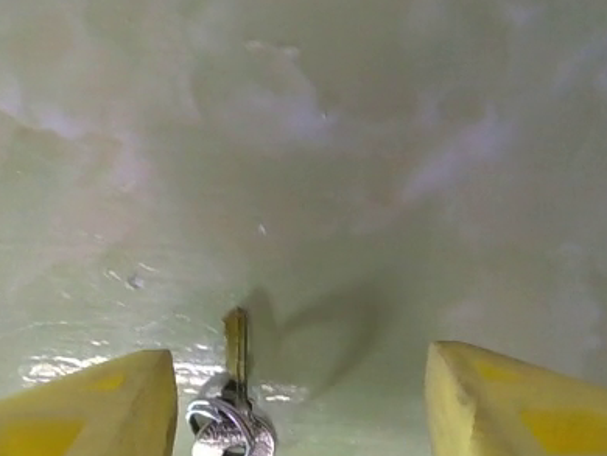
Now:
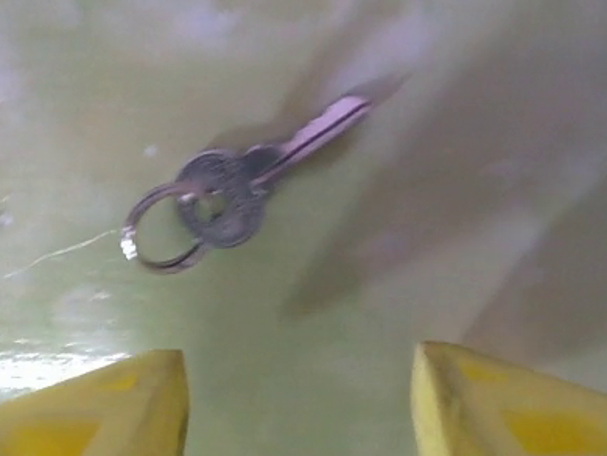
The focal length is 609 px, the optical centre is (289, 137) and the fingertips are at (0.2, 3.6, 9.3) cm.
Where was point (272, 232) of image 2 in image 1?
[367, 298]
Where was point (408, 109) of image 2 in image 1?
[484, 197]
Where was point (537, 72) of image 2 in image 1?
[599, 169]
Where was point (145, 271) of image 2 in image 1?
[258, 328]
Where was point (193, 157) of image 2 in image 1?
[298, 235]
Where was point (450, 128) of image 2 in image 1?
[521, 214]
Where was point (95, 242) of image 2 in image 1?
[214, 302]
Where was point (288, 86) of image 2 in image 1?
[380, 177]
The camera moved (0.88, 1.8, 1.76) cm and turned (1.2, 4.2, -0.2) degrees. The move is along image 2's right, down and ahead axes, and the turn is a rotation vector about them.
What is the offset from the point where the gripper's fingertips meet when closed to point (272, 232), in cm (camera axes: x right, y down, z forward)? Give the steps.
In image 1: (367, 298)
Lens distortion: small
With the camera's turn undone = (367, 298) rotated by (-1.2, -4.2, 0.2) degrees = (322, 311)
Parallax in y = 311 − 232 = 79 px
Pixels from centre = 311 − 137 = 174 px
Depth = (focal length × move down − pixels from centre × move ahead) ÷ parallax = (609 × 1.8 − 174 × 1.76) ÷ 79 = (1096.2 − 306.24) ÷ 79 = 789.96 ÷ 79 = 10.0 cm
Right of the camera = (x − centre x) × depth ÷ focal length = (272 − 289) × 10.0 ÷ 609 = -0.3 cm
Down from the camera = (y − centre y) × depth ÷ focal length = (232 − 137) × 10.0 ÷ 609 = 1.6 cm
Offset = (right, down, depth) − fingertips = (-0.3, 1.6, 10.0) − (0.2, 3.6, 9.3) = (-0.5, -2.0, 0.7) cm
Would the fingertips close on that exact spot? no
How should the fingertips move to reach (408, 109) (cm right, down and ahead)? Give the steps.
In image 1: (484, 197)
Lens distortion: small
With the camera's turn undone = (484, 197) rotated by (-1.2, -4.2, 0.2) degrees = (436, 209)
Parallax in y = 209 − 109 = 100 px
Pixels from centre = 209 − 137 = 72 px
Depth = (focal length × move down − pixels from centre × move ahead) ÷ parallax = (609 × 1.8 − 72 × 1.76) ÷ 100 = (1096.2 − 126.72) ÷ 100 = 969.48 ÷ 100 = 9.7 cm
Right of the camera = (x − centre x) × depth ÷ focal length = (408 − 289) × 9.7 ÷ 609 = 1.9 cm
Down from the camera = (y − centre y) × depth ÷ focal length = (109 − 137) × 9.7 ÷ 609 = -0.4 cm
Offset = (right, down, depth) − fingertips = (1.9, -0.4, 9.7) − (0.2, 3.6, 9.3) = (1.7, -4.0, 0.4) cm
Would the fingertips close on that exact spot? no
